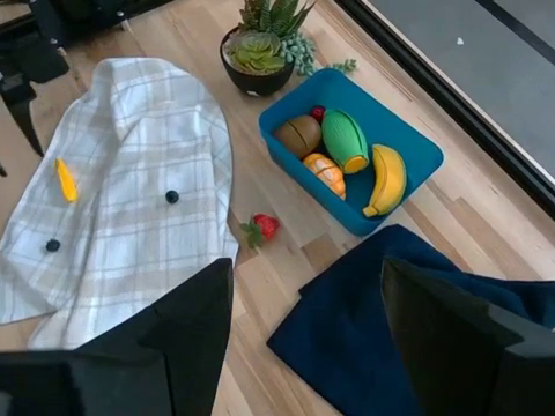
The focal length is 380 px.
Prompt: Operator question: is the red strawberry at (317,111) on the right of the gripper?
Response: yes

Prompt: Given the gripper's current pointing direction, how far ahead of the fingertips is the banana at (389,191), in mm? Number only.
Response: 316

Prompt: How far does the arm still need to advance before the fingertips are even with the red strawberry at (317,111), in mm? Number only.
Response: 408

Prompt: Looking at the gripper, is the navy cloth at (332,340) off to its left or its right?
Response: right

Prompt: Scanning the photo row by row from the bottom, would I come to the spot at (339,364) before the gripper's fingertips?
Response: yes

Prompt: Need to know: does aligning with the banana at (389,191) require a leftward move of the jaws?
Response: no

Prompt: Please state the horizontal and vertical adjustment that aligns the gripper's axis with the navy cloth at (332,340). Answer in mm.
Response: 47 to the right and 210 down

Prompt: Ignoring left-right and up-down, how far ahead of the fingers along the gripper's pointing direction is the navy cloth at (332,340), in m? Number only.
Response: 0.222

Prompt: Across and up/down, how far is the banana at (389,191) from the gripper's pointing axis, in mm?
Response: 117 to the right and 77 down

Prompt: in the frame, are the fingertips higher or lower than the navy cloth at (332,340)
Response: higher

